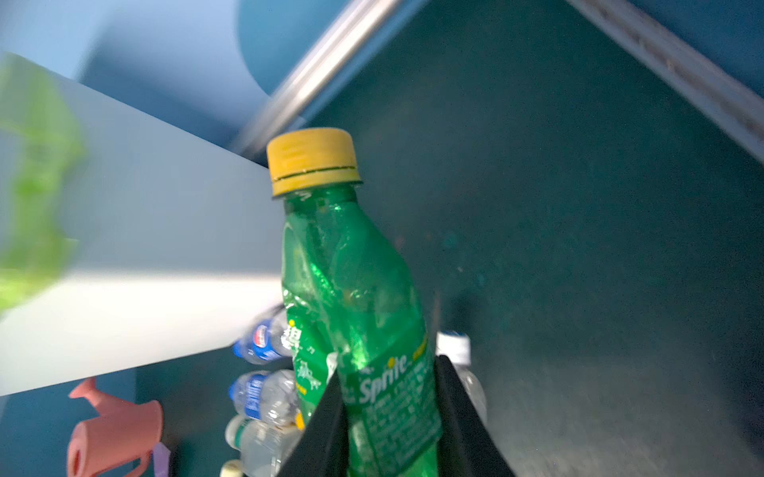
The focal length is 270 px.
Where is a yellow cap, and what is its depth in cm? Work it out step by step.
Location: (311, 156)
Opposite edges: (269, 166), (354, 151)
Span in pixels = √((354 − 269)² + (166 − 151)²) = 86 px
Real span ≈ 2.8 cm
Depth = focal length × real span / span in pixels = 270 × 2.8 / 86 = 8.8 cm
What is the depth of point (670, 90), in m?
0.237
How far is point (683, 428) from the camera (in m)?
0.197
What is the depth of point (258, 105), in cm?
45.0
